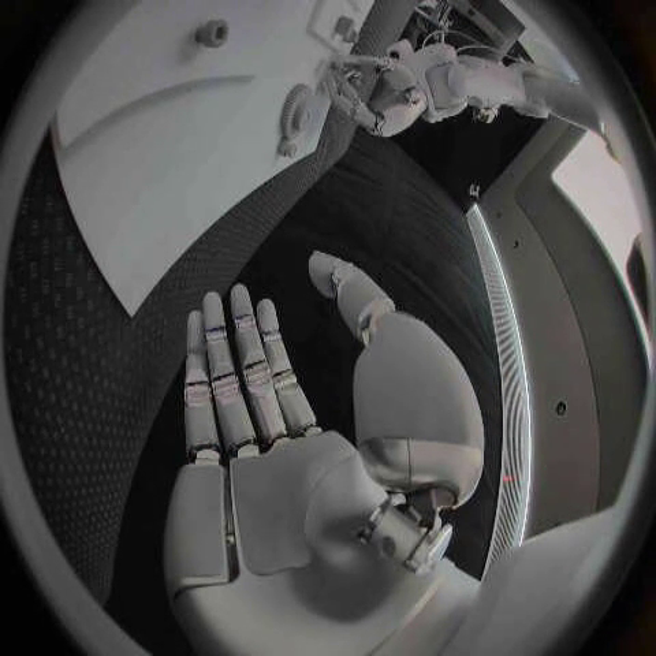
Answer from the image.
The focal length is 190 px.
Input: What's the z-distance of point (223, 156) from the camera? Report lengths in millimeters. Digits only.
Output: 121
Input: What's the z-distance of point (228, 227) from the camera? Report lengths in millimeters. Digits only.
Output: 204
Input: What's the z-distance of point (230, 227) from the camera? Report lengths in millimeters. Digits only.
Output: 207
